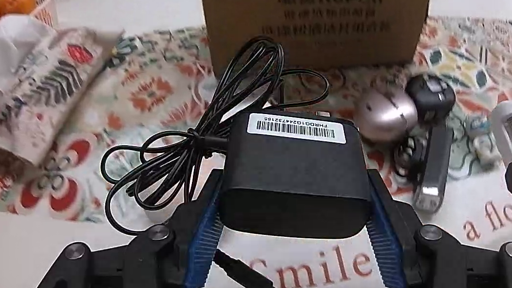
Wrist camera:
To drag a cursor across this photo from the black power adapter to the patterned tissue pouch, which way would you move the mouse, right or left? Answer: left
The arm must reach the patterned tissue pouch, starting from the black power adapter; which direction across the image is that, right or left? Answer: left
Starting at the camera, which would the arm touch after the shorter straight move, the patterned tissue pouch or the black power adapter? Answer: the black power adapter
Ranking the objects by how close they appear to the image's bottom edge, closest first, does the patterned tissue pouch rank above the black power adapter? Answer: no
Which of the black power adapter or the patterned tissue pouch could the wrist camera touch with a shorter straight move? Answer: the black power adapter
